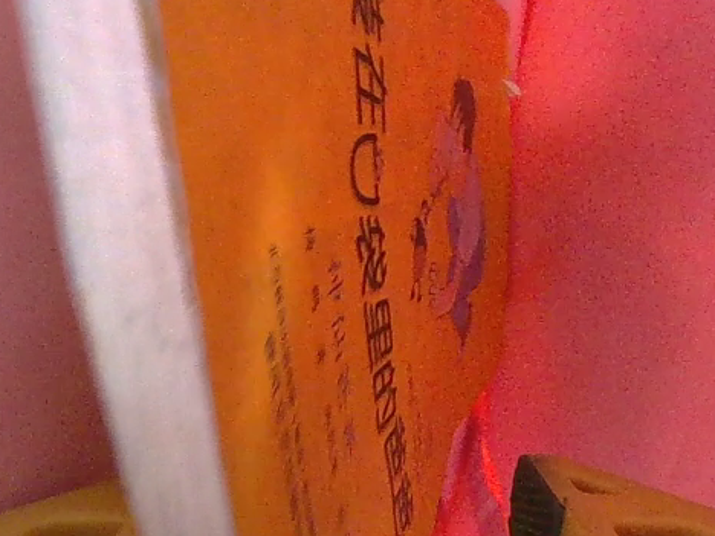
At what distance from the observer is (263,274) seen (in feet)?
0.210

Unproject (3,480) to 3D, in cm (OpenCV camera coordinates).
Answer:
(-4.3, 2.6, 7.3)

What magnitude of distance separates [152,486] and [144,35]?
0.136 feet

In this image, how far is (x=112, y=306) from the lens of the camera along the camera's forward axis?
0.178ft

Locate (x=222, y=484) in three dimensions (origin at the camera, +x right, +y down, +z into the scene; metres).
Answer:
(-0.013, 0.021, 0.058)

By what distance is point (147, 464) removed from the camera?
58mm

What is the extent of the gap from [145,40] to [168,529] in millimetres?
46

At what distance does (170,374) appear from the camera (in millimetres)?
55

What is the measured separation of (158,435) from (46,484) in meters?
0.031

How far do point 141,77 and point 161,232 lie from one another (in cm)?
1.3

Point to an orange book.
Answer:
(338, 208)

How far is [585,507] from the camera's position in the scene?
0.072 metres

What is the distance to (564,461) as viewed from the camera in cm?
8.6

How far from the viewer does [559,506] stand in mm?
73

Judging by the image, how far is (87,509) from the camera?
7.3 cm
